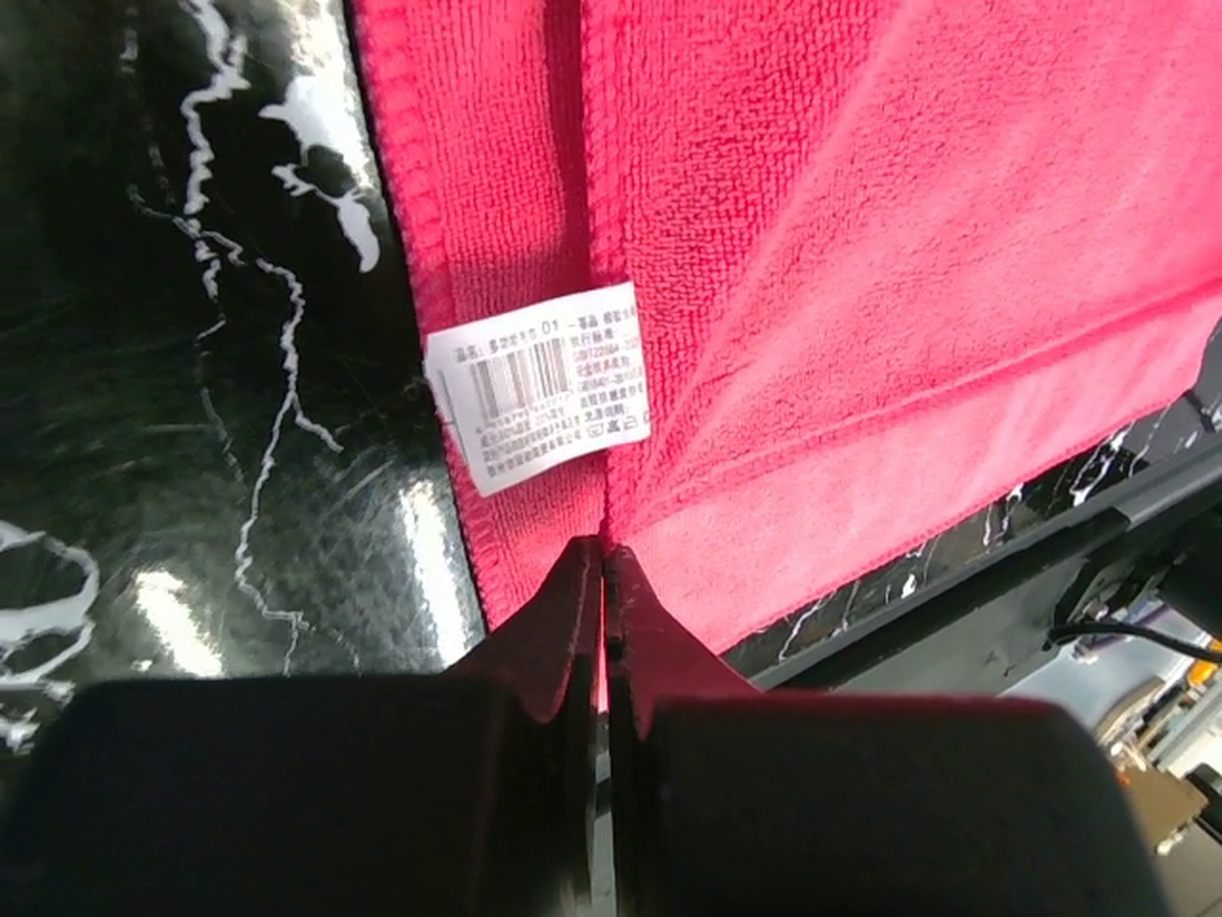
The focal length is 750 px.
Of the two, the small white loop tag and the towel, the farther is the towel.
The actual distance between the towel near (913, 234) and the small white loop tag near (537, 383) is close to 4 inches.
